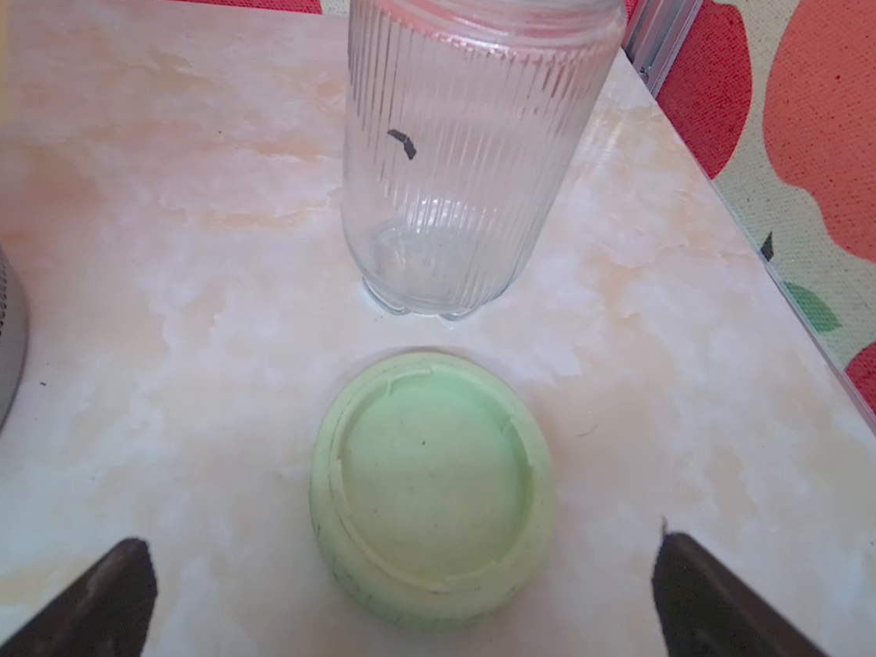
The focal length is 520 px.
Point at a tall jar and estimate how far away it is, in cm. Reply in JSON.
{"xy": [453, 68], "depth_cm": 13.7}
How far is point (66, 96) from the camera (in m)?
0.286
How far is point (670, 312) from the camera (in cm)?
24.7
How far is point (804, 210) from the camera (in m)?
0.341
